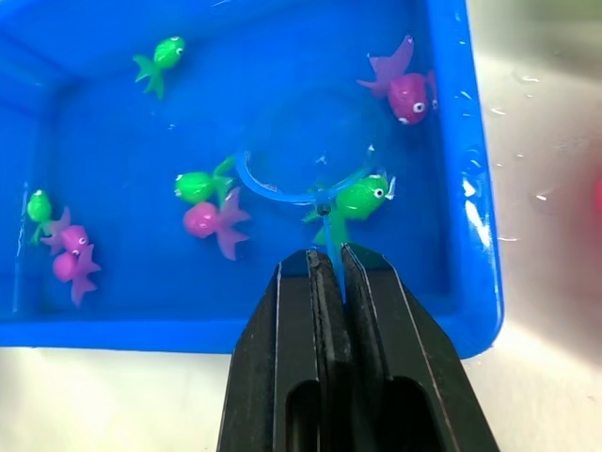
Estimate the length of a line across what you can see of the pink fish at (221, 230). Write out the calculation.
Actual size ≈ 3.1 cm
Edge pixels: (210, 203), (233, 259)
Size in the image = √((233 − 210)² + (259 − 203)²) = 61 px
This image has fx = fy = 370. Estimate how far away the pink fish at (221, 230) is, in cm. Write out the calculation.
Depth = focal length × actual size ÷ size in the image = 370 × 3.1 ÷ 61 = 18.8 cm
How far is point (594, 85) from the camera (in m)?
0.161
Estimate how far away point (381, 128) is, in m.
0.163
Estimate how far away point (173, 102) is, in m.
0.220
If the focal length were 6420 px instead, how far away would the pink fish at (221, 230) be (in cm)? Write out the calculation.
Depth = focal length × actual size ÷ size in the image = 6420 × 3.1 ÷ 61 = 326.3 cm
